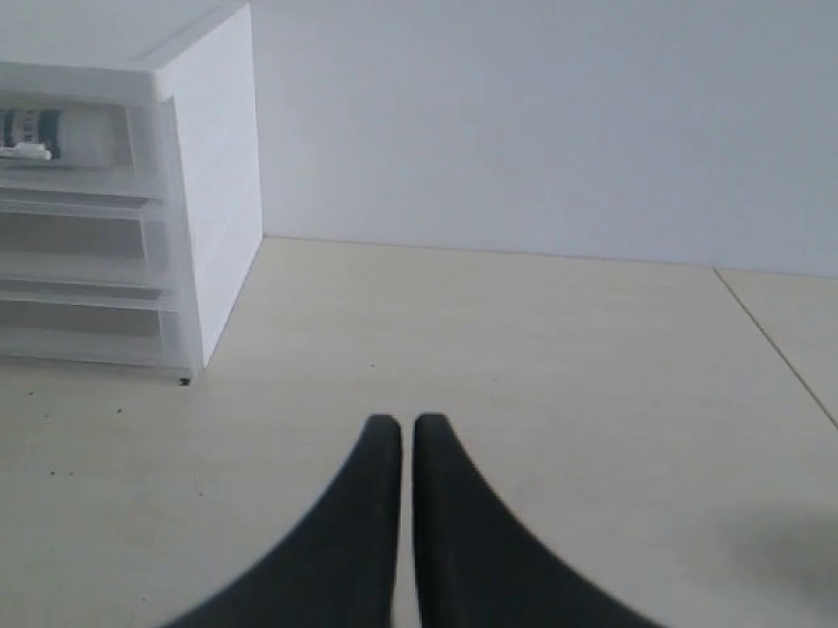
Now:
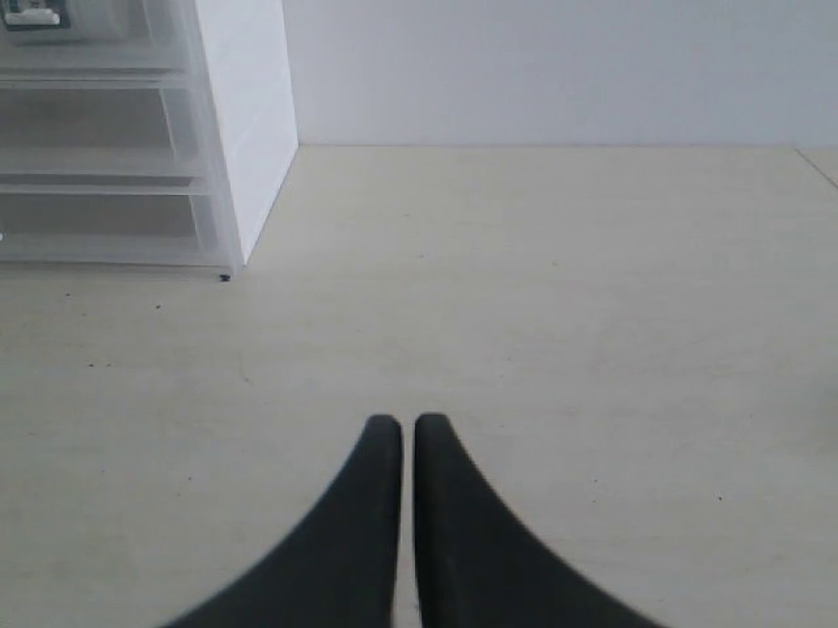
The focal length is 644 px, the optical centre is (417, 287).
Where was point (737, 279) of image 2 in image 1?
[655, 402]
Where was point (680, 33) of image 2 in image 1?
[615, 164]
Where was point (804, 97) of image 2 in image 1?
[723, 225]
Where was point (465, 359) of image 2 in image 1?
hidden
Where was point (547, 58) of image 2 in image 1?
[498, 177]
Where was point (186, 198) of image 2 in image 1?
[155, 312]
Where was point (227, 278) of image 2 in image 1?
[187, 382]
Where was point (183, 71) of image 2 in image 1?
[163, 202]
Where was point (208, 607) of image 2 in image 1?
on the gripper
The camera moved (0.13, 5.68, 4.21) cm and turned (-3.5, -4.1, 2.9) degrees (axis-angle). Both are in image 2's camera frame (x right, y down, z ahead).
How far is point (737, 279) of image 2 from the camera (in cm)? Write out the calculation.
Match in image 1: (655, 402)
Lens distortion: small
Corrected for the turn = (655, 402) rotated by (3.5, 4.1, -2.9) degrees = (711, 351)
Shift in y = 351 - 279 = 72 px
Pixels from centre = 351 - 287 = 64 px
Depth = (focal length * move down - pixels from centre * move ahead) / shift = (644 * 5.68 - 64 * 4.21) / 72 = (3657.92 - 269.44) / 72 = 3388.48 / 72 = 47.1 cm
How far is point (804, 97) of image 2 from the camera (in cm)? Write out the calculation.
Match in image 1: (723, 225)
Lens distortion: small
Corrected for the turn = (723, 225) rotated by (3.5, 4.1, -2.9) degrees = (780, 164)
Shift in y = 164 - 97 = 67 px
Pixels from centre = 164 - 287 = -123 px
Depth = (focal length * move down - pixels from centre * move ahead) / shift = (644 * 5.68 - (-123) * 4.21) / 67 = (3657.92 - (-517.83)) / 67 = 4175.75 / 67 = 62.3 cm
